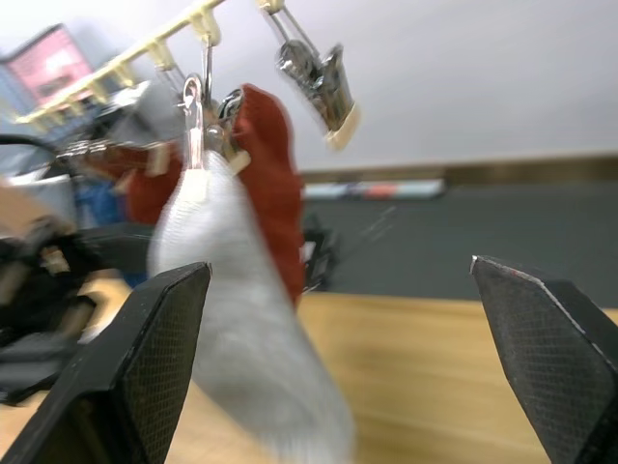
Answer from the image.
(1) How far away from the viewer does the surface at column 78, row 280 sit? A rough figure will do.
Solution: Roughly 19 centimetres.
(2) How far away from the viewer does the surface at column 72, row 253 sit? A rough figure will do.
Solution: Roughly 19 centimetres.
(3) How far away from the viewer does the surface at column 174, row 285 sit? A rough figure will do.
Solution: Roughly 8 centimetres.
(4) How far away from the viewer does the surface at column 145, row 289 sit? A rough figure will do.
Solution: Roughly 8 centimetres.
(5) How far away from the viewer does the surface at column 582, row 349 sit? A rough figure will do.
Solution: Roughly 6 centimetres.
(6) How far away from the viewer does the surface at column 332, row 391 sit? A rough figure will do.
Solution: Roughly 18 centimetres.
